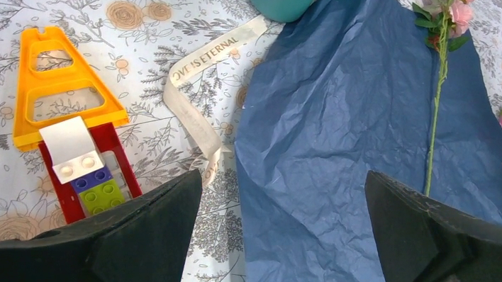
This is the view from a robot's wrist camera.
If this photo were flipped horizontally, would the toy appear on the left or right side of the gripper?
=> Right
If someone said the camera shows the toy on the gripper's left, would you agree or disagree?
=> Agree
